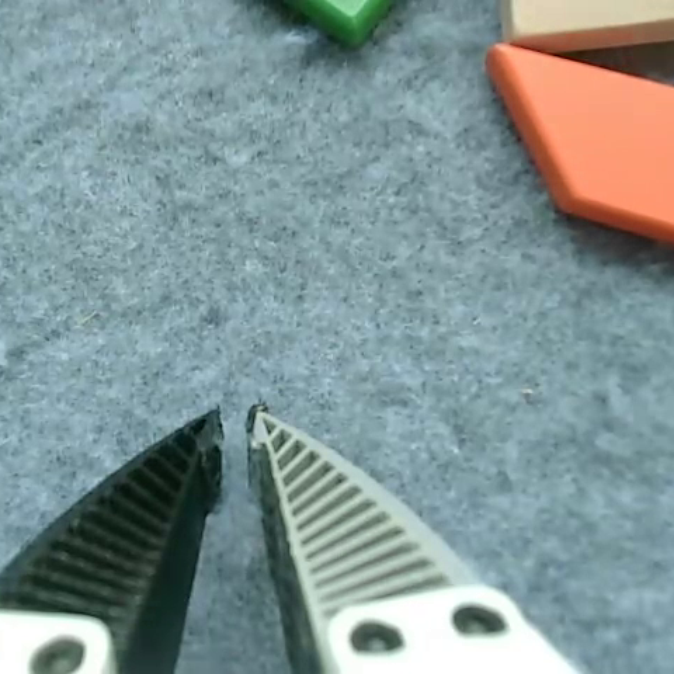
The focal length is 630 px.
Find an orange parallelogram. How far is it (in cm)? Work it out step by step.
Position in the image: (611, 139)
Edge pixels: (577, 215), (614, 72)
Apparent span = sqrt((614 - 577)^2 + (215 - 72)^2) = 148 px
Real span: about 2.6 cm
Depth = focal length * real span / apparent span = 630 * 2.6 / 148 = 11.1 cm
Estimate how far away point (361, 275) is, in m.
0.129
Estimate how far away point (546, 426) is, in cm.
12.1
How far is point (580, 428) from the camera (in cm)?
12.0
